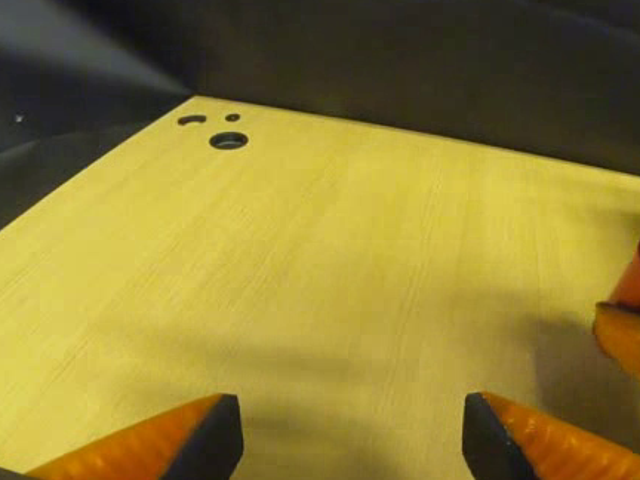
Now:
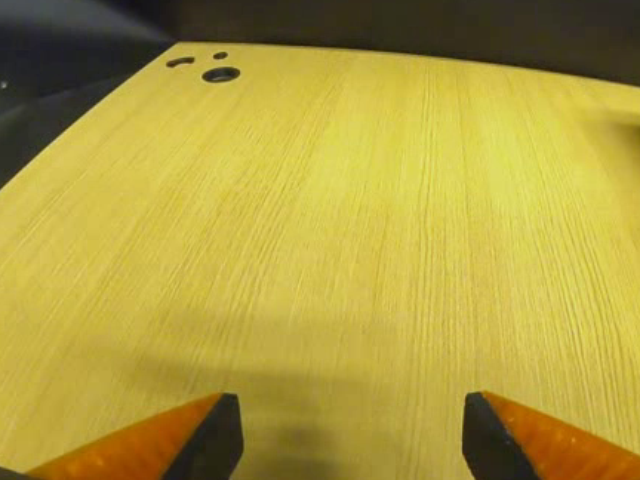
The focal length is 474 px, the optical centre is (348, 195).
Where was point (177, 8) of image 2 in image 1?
[194, 61]
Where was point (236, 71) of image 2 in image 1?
[245, 138]
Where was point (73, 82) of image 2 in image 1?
[86, 124]
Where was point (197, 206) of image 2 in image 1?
[167, 291]
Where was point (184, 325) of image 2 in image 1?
[126, 416]
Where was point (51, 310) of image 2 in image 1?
[10, 376]
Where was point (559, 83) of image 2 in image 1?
[581, 172]
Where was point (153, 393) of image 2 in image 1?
hidden
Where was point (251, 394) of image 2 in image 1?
out of view
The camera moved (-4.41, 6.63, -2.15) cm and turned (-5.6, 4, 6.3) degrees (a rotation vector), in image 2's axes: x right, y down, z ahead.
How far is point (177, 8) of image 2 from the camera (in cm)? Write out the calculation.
Match in image 1: (194, 61)
Lens distortion: too large to triangulate
Depth by eye ≈ 66.4 cm
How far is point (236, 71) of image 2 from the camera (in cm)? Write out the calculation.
Match in image 1: (245, 138)
Lens distortion: too large to triangulate
Depth by eye ≈ 67.3 cm
